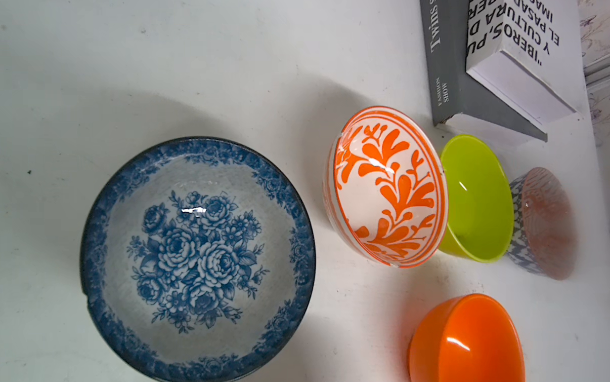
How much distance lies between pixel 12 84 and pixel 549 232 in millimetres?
470

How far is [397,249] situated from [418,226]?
0.030 meters

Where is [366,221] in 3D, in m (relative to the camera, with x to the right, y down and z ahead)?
(0.053, 0.025, 0.287)

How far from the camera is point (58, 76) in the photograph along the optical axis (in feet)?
0.692

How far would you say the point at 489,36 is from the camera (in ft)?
1.173

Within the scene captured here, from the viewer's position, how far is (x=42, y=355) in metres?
0.176

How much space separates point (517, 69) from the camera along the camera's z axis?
355mm

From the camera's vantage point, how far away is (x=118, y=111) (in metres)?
0.223

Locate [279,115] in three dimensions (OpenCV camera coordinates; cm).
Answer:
(-2.1, -5.7, 28.4)

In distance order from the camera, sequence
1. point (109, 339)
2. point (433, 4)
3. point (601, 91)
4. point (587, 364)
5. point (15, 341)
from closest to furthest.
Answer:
point (109, 339), point (15, 341), point (433, 4), point (587, 364), point (601, 91)

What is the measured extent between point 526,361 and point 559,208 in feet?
0.561

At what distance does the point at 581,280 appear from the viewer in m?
0.492

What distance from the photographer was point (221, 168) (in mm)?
206

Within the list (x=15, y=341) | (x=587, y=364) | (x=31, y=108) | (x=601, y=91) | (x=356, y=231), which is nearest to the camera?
(x=15, y=341)

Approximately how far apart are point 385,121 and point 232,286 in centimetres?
16.4

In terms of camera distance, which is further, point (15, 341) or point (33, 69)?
point (33, 69)

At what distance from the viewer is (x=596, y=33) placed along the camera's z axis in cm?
65.3

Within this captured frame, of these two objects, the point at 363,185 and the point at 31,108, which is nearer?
the point at 31,108

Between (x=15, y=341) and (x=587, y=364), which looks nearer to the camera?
(x=15, y=341)

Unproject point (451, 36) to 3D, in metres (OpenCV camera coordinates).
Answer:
(0.162, -0.157, 0.379)

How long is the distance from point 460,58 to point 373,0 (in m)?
0.111

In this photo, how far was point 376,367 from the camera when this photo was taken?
0.906 ft

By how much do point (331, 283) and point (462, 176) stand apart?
185 millimetres
